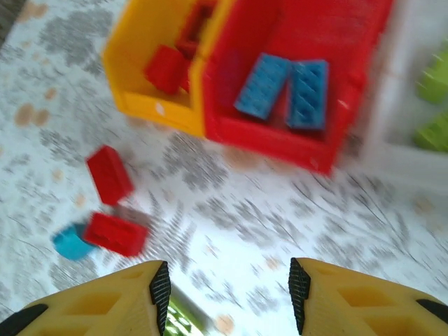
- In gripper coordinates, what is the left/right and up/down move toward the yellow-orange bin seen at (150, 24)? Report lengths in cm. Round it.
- left by 8 cm / up by 9 cm
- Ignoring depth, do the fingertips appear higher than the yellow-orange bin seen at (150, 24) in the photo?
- no
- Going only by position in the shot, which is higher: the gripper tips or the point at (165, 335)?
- the gripper tips
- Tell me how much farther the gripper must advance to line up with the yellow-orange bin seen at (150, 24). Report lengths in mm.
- 266 mm
